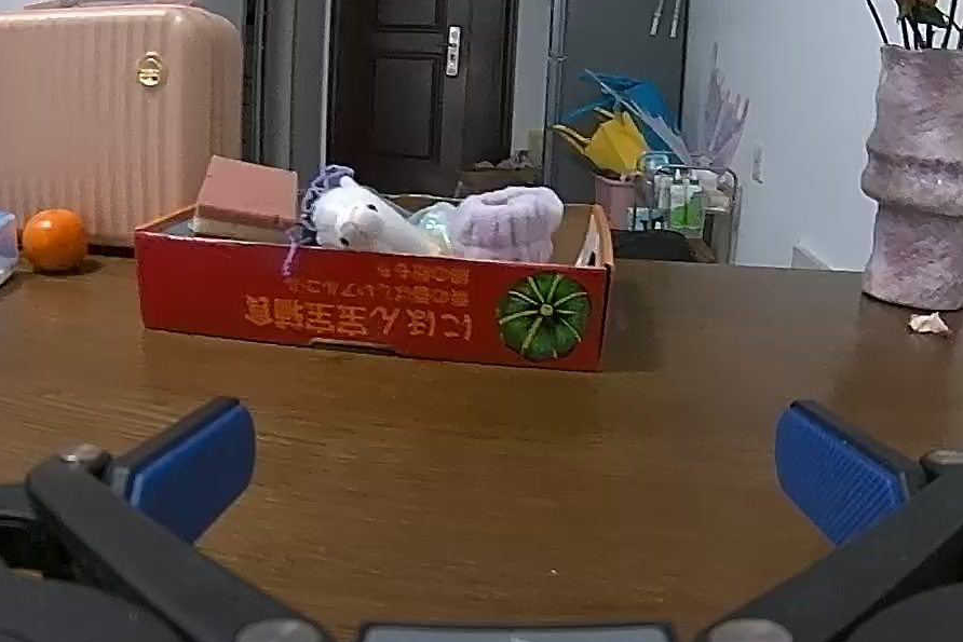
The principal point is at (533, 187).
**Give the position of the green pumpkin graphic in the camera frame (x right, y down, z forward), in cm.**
1.5, 5.9, 50.0

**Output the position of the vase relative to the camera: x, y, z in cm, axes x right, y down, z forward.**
36.9, -9.7, 63.5

